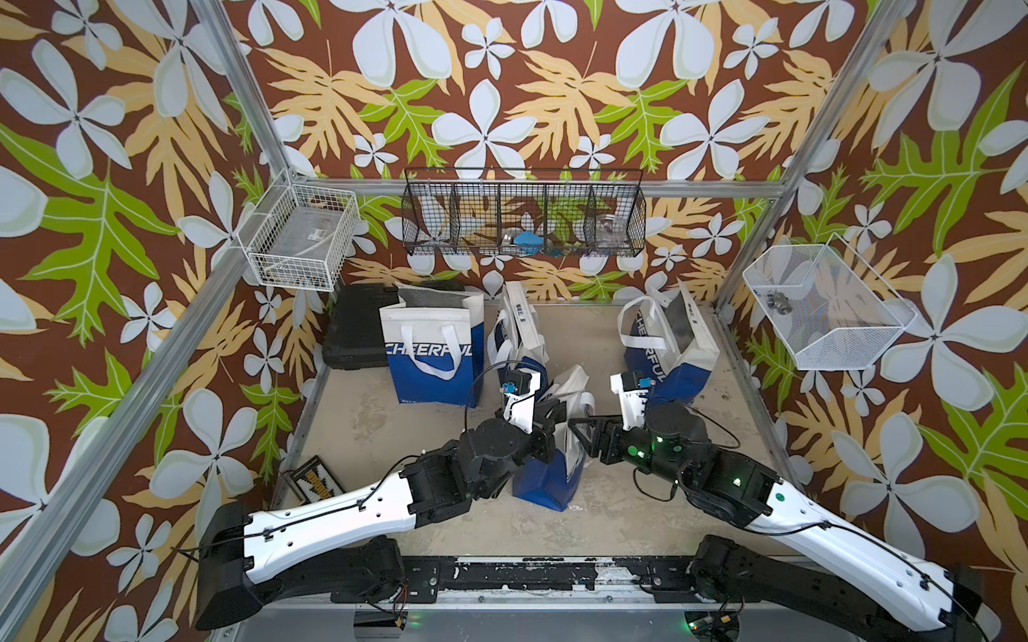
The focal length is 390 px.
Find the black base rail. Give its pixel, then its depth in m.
(423, 579), 0.756 m
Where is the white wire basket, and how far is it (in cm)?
(300, 245), 85.8 cm
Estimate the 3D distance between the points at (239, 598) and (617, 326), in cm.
80.3
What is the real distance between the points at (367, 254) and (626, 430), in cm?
87.6
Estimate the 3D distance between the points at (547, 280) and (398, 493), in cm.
84.7
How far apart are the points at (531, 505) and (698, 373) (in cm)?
46.3
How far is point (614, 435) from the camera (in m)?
0.599
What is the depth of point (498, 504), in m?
0.851
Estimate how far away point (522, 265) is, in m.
1.161
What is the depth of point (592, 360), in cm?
109.6
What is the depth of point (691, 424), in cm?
50.1
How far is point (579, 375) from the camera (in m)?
0.761
